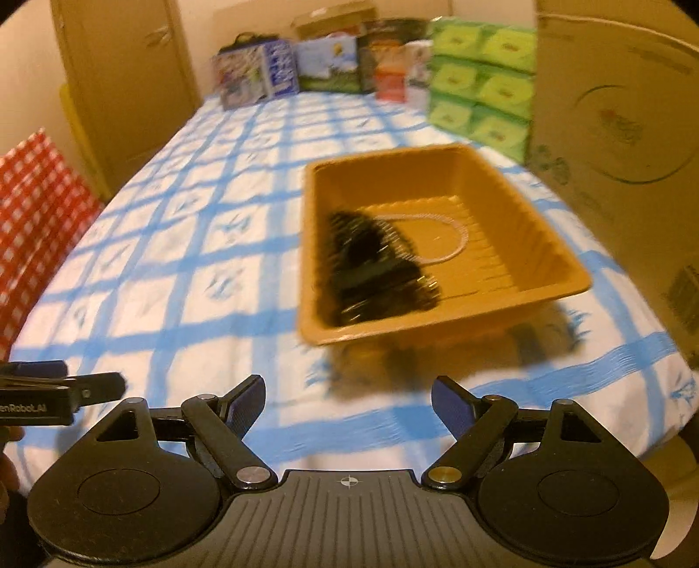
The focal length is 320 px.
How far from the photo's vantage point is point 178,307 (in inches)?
12.50

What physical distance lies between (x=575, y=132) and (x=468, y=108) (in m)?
0.27

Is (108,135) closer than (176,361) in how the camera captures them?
No

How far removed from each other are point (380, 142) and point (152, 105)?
1.89 m

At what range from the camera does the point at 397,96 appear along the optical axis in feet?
2.54

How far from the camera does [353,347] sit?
0.26 metres

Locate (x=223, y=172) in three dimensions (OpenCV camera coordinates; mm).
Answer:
(-237, -241, 548)

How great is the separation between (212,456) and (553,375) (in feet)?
0.82

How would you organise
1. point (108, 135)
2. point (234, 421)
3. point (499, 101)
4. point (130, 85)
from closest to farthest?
point (234, 421)
point (499, 101)
point (130, 85)
point (108, 135)

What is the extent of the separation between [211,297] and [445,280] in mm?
238

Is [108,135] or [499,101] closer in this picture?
[499,101]

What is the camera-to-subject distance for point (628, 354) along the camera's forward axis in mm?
214

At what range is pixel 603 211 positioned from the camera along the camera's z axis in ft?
0.99

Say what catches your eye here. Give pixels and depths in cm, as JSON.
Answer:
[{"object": "gold tray", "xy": [564, 280], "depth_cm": 21.3}, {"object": "jewelry", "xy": [376, 258], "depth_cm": 28.5}]

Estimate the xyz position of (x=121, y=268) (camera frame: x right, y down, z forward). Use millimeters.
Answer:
(-329, -48, 386)

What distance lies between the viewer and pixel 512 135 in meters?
0.46

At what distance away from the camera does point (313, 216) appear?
293 mm

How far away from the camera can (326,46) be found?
2.652 ft
